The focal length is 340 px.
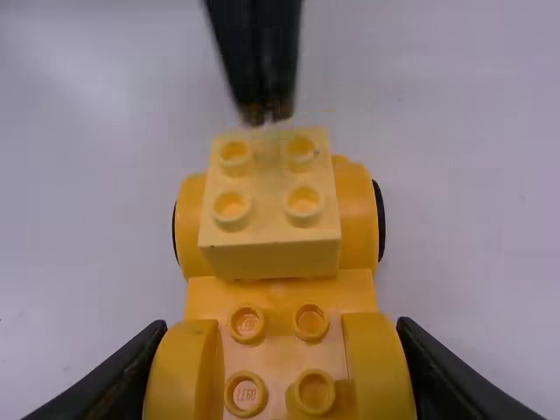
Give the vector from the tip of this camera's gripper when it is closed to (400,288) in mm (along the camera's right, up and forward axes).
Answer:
(38, 11, 17)

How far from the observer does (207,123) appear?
160mm

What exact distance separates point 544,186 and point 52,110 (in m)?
0.227

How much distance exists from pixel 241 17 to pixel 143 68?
6.36 inches

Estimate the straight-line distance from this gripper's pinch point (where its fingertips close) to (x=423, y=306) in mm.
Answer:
47

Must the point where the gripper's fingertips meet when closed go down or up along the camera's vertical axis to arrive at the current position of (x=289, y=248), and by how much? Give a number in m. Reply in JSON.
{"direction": "up", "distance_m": 0.027}

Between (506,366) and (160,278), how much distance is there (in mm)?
112

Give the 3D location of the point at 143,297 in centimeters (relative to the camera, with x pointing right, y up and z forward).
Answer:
(-4.8, -2.9, 12.0)

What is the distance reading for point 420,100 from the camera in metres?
0.155

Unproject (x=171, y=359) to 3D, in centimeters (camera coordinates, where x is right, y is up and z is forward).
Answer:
(-2.4, -3.1, 7.3)

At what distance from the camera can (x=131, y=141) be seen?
16.0cm

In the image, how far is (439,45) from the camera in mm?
172

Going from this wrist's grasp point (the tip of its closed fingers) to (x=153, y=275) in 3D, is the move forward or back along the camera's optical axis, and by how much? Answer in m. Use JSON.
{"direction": "forward", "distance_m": 0.029}

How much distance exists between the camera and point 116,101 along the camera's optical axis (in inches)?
6.92

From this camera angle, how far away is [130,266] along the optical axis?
0.127m

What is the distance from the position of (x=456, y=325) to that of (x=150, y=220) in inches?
4.52

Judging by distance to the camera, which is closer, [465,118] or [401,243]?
[401,243]

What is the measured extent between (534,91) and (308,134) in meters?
0.129

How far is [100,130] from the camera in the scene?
16.6cm

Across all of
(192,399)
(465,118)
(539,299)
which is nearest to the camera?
(192,399)

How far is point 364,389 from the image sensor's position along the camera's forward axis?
0.067m

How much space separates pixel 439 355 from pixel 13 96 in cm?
23.0

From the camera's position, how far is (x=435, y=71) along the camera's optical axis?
0.163m

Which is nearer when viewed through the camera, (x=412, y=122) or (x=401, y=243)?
(x=401, y=243)

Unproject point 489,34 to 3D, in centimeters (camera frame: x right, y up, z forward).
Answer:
(10.6, 9.2, 17.3)

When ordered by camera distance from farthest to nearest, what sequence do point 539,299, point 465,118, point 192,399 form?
point 465,118
point 539,299
point 192,399
